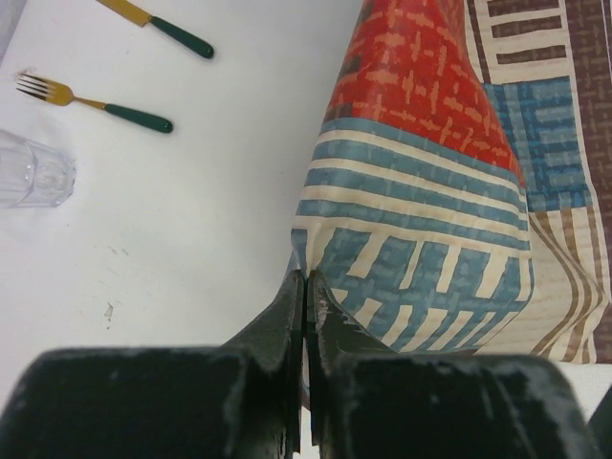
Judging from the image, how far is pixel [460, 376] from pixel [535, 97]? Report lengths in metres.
A straight line from pixel [460, 376] to pixel [535, 97] would be 0.332 m long.
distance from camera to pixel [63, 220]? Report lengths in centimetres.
Seen from the camera, pixel [63, 220] lies at a depth of 41.1 cm.
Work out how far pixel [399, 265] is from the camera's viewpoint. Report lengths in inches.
The camera sees pixel [399, 265] at a depth of 6.8 in.
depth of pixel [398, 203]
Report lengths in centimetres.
Pixel [398, 203] is at a depth of 16.9 cm.
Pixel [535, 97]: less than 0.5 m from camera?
Yes
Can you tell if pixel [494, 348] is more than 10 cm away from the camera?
Yes
